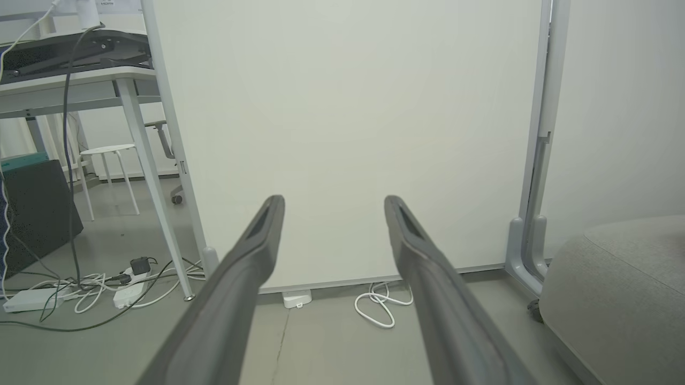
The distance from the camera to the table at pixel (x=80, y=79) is 70 centimetres.
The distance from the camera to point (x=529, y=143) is 75 centimetres.
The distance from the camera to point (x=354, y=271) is 84 centimetres.
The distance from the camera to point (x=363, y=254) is 82 centimetres.
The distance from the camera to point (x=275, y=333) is 76 centimetres.
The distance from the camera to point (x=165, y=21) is 61 centimetres.
